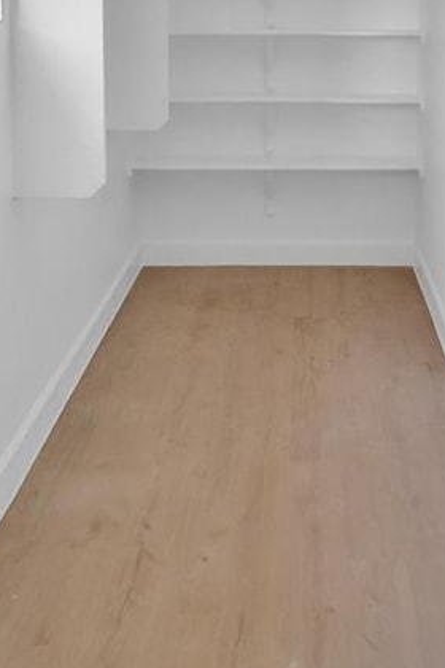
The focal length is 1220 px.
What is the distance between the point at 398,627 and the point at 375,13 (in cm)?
391

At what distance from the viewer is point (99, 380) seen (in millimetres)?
4538

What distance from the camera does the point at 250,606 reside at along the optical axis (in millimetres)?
2888

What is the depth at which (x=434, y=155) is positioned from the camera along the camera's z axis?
17.2 feet

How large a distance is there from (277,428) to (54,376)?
0.76 meters

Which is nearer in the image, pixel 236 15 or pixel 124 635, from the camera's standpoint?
pixel 124 635

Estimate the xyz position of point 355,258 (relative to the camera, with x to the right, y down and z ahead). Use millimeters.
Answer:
(689, -392, 6295)

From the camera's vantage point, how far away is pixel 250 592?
2.95 meters

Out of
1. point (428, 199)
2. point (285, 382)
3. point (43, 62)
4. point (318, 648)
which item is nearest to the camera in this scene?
point (318, 648)

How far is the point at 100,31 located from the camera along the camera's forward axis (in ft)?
11.5

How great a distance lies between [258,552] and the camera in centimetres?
316

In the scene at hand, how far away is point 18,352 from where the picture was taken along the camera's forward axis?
11.9 feet

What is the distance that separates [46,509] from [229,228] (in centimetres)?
310

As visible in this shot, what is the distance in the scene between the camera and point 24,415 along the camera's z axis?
147 inches

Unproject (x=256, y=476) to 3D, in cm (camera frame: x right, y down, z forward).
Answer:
(10, 41, 365)

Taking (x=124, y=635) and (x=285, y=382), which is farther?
(x=285, y=382)

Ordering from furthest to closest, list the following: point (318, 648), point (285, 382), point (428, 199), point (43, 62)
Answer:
point (428, 199) > point (285, 382) > point (43, 62) > point (318, 648)

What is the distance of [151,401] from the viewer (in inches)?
170

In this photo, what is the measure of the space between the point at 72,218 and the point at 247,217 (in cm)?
203

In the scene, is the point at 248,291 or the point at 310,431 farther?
the point at 248,291

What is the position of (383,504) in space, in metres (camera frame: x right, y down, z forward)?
(0.45, 0.47, 3.43)

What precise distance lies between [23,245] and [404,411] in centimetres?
142

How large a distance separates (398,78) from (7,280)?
3175 millimetres
